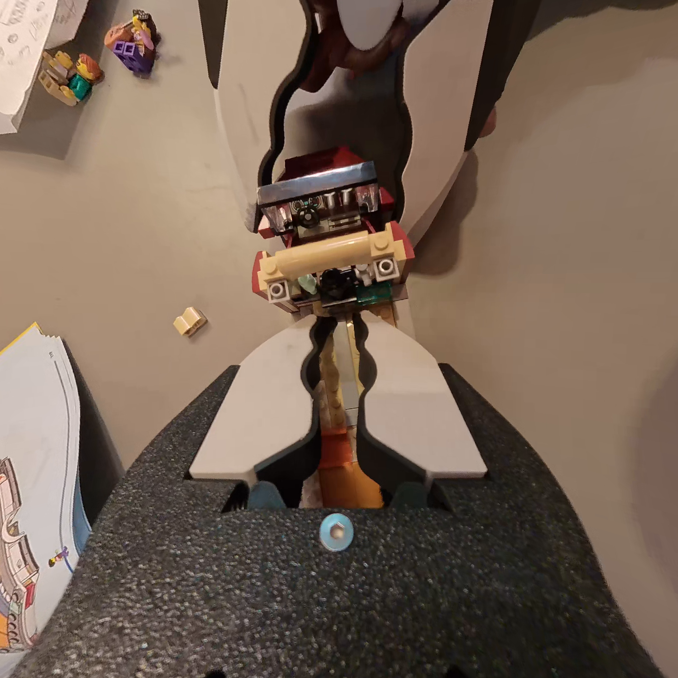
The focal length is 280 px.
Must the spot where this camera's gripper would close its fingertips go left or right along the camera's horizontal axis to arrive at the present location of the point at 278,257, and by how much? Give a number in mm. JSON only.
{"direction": "left", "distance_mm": 20}

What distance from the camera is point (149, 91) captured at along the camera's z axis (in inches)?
7.89

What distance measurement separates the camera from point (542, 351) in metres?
0.151

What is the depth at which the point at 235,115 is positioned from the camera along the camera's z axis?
112 millimetres

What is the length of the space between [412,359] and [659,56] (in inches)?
9.18

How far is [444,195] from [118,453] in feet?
0.761

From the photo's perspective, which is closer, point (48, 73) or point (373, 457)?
point (373, 457)

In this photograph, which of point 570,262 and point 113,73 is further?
point 113,73

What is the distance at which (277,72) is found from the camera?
10.3 centimetres

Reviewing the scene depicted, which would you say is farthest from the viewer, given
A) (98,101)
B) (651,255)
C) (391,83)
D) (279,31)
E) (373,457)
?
(98,101)

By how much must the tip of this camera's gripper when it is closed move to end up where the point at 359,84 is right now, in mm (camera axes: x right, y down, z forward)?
(14, -151, 36)

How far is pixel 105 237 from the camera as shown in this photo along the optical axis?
0.193 m

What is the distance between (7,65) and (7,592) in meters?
0.300

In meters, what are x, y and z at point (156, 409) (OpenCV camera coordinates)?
(-0.113, 0.043, 0.176)

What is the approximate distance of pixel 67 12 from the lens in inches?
7.63

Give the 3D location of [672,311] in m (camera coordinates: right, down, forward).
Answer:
(0.170, -0.014, 0.145)

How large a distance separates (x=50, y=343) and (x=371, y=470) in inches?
9.09

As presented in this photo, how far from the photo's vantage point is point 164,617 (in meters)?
0.041

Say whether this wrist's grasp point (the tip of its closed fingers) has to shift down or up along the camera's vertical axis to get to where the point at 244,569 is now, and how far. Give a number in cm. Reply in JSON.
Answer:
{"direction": "down", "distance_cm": 4.6}

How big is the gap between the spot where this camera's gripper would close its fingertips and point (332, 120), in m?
0.134

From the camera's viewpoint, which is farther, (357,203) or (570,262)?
(570,262)

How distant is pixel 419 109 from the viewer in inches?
4.18

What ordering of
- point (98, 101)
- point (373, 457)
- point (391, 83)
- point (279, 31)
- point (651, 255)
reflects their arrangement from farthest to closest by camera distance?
1. point (98, 101)
2. point (391, 83)
3. point (651, 255)
4. point (279, 31)
5. point (373, 457)

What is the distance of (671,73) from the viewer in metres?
0.157

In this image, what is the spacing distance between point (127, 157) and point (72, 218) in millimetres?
57

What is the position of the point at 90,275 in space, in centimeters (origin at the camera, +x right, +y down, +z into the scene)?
(-16.7, -4.3, 19.2)

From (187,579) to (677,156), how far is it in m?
0.268
